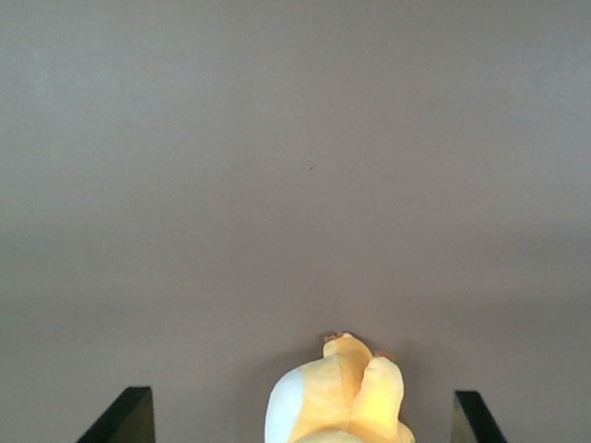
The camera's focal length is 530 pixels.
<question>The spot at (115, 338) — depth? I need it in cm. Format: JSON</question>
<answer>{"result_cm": 58.5}</answer>
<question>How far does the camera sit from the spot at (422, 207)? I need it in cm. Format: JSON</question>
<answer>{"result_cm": 52.5}</answer>
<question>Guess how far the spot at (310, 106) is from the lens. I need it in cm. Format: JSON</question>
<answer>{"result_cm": 52.5}</answer>
